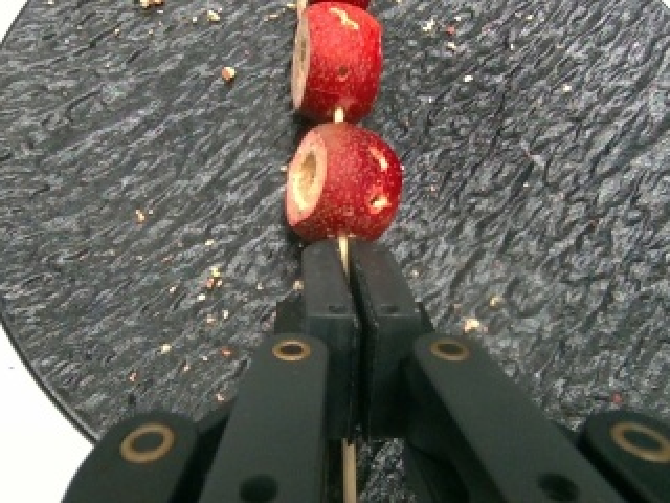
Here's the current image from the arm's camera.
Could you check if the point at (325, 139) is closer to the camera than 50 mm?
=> No.
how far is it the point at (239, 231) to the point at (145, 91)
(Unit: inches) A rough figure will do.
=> Approximately 2 in.
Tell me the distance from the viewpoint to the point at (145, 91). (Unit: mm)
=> Approximately 129 mm.
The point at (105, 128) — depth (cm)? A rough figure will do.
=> Approximately 12 cm.
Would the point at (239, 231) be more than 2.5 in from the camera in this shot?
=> Yes.
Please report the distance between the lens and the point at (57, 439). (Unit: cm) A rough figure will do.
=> Approximately 11 cm.
